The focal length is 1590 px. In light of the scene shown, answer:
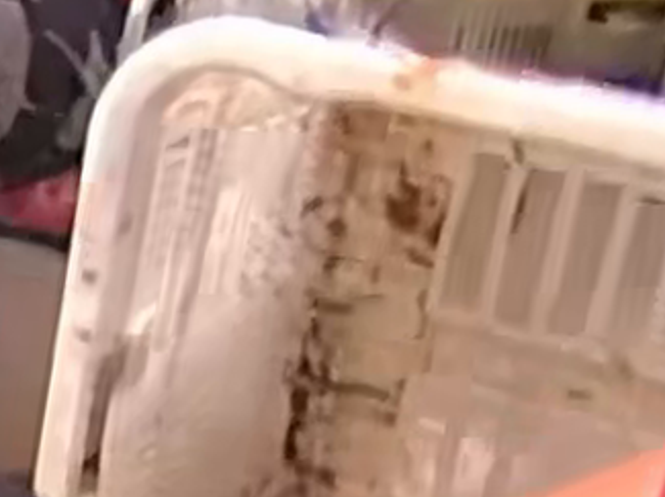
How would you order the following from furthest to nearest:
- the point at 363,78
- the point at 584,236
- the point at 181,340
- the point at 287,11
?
the point at 287,11
the point at 584,236
the point at 181,340
the point at 363,78

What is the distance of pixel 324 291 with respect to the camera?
3.763 feet

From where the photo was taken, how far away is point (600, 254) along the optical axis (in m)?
1.101

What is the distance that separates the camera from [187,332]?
3.067 ft

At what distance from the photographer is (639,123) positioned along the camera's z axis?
0.713 meters

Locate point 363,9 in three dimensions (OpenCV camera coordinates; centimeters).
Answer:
(2.6, -20.6, 138.5)

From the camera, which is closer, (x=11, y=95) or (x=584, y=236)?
(x=11, y=95)

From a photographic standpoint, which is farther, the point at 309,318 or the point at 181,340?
the point at 309,318

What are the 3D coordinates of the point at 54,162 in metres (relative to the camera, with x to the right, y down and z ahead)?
(-0.176, -0.055, 0.996)

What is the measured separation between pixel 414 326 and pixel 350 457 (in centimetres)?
10.6

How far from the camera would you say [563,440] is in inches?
44.27

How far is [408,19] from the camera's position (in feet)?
4.460

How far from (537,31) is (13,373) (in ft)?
1.919

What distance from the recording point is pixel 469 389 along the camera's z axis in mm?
1133

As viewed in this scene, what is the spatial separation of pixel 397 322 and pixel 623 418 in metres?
0.166

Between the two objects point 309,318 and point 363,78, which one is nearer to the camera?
point 363,78

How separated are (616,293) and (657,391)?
0.238ft

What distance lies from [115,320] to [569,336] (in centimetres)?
41.8

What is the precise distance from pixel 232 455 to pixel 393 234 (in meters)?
0.202

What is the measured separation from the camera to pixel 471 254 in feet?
3.664

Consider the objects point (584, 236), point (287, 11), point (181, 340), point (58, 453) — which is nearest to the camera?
point (58, 453)

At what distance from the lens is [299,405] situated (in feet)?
3.854

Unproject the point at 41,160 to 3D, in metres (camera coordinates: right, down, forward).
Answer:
(-0.181, -0.055, 0.983)
